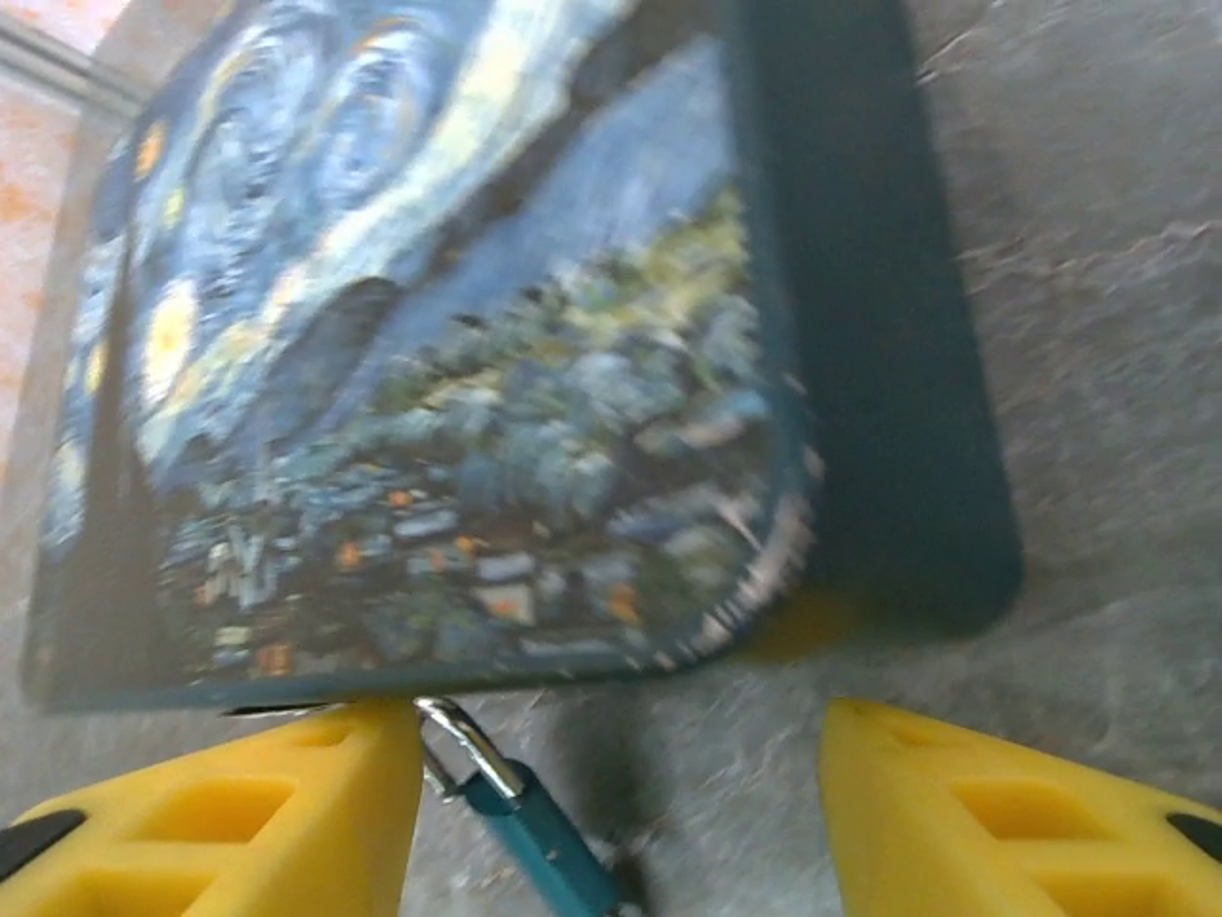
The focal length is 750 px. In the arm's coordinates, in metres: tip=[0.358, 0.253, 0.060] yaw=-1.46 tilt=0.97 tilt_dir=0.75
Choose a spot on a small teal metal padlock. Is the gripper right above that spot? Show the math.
Small teal metal padlock: at (503, 791)
Going straight down, the gripper lands at: (786, 715)
Error right in the image ≈ -0.036 m
Error up in the image ≈ -0.012 m
Image right, in the arm's axes = (cos(yaw), sin(yaw)) = (cos(-1.46), sin(-1.46)) = (0.111, -0.994)
Image up, in the arm's axes = (-sin(yaw), cos(yaw)) = (0.994, 0.111)
Move = error right · image right + error up · image up = -0.036 · (0.111, -0.994) + (-0.012) · (0.994, 0.111) = (-0.016, 0.034) m
Target = tip + move = (0.358, 0.253) + (-0.016, 0.034) = (0.342, 0.287) m
Length of the move = √((-0.016)² + 0.034²) = 0.038 m
Lined up (within 0.02 m)? 0.038 ≥ 0.02, so no
